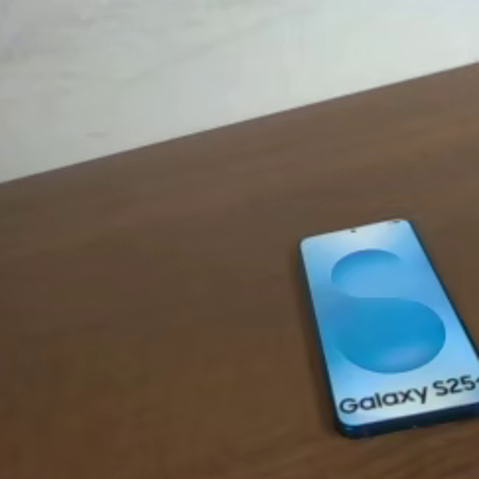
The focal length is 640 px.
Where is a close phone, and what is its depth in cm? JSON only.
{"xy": [407, 373], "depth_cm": 31.3}
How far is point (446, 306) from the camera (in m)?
0.344
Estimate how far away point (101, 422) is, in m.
0.332
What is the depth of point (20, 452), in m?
0.325
